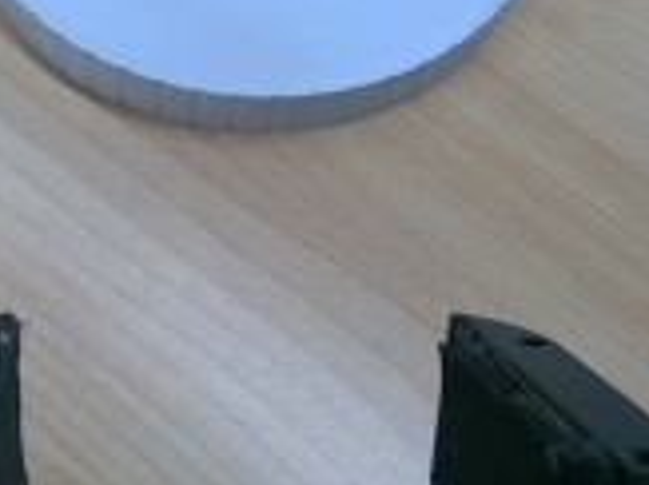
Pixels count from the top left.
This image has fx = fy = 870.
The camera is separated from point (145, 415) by 0.20 metres.
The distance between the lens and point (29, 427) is 0.19 metres.
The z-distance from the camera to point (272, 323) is 0.22 metres.
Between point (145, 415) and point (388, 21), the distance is 0.12 metres.
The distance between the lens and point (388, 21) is 0.24 metres.
